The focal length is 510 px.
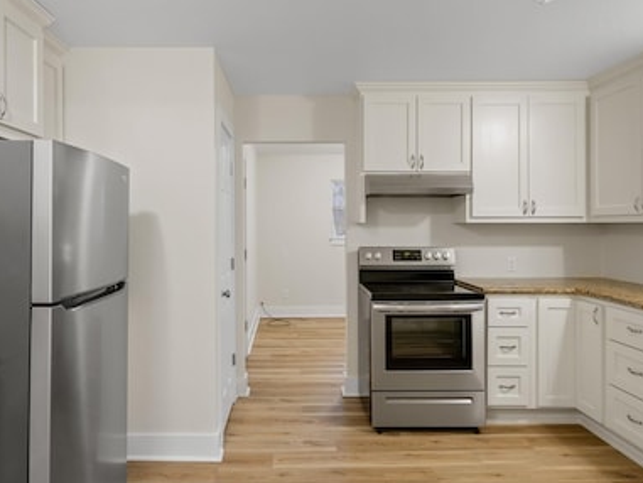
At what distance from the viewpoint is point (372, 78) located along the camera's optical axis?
3.52 m

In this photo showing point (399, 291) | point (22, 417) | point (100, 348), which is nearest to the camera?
point (22, 417)

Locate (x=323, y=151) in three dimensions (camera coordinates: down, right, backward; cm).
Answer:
(-126, 1, -706)

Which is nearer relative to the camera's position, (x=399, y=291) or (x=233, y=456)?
(x=233, y=456)

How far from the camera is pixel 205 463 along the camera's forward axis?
2862 mm

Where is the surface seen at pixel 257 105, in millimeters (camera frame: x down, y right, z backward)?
(-1064, -507, -3929)

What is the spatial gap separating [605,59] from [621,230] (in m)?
1.29

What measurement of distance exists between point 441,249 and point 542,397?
120 cm

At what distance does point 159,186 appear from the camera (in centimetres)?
282

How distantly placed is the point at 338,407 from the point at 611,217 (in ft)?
7.53

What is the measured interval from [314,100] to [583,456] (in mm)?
2943

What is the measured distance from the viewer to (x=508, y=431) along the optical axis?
3.46 m

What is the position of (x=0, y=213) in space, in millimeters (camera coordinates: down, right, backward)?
(-89, -1022, -1558)

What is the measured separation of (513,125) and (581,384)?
180cm

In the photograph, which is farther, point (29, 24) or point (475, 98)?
point (475, 98)

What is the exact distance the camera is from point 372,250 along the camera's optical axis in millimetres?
3887

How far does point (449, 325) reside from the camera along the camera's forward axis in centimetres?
344

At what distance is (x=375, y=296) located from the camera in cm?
340

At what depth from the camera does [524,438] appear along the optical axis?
335cm

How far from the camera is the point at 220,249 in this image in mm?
3084

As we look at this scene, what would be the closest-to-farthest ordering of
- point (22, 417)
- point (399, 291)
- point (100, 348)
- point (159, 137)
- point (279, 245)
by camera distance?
point (22, 417) < point (100, 348) < point (159, 137) < point (399, 291) < point (279, 245)

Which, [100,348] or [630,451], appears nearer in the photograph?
[100,348]

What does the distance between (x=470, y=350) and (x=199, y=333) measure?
174 cm
